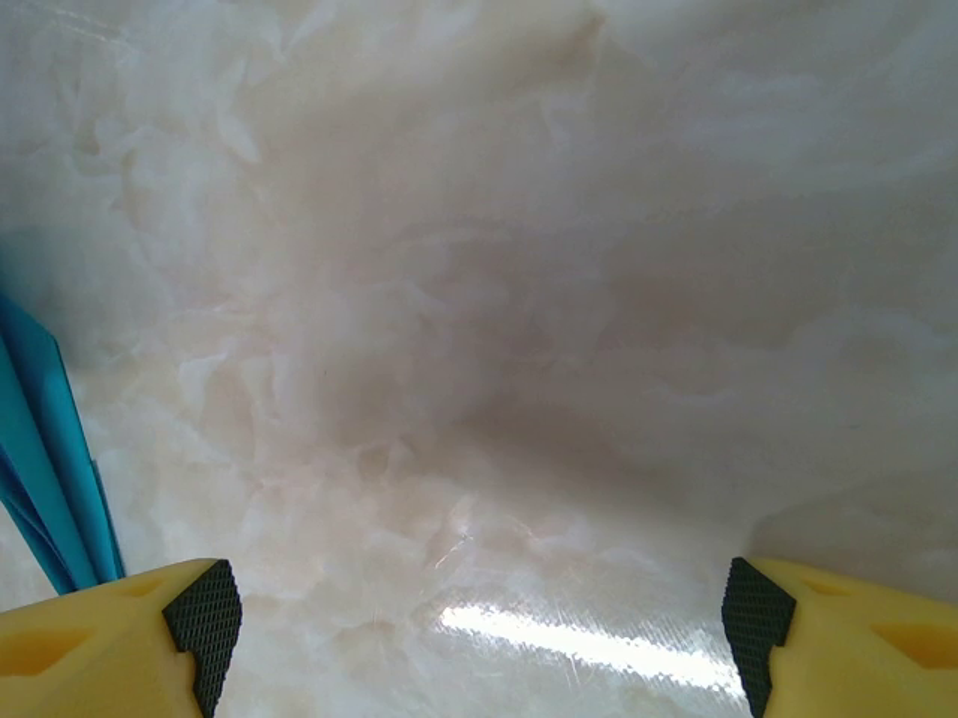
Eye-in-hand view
Measure the sideways offset of the plane at <48, 449> from the jaws.
(A) right: 146 mm
(B) left: 146 mm
Answer: B
What depth does the camera see the plane at <48, 449> at?
(A) 330 mm
(B) 197 mm
Answer: B
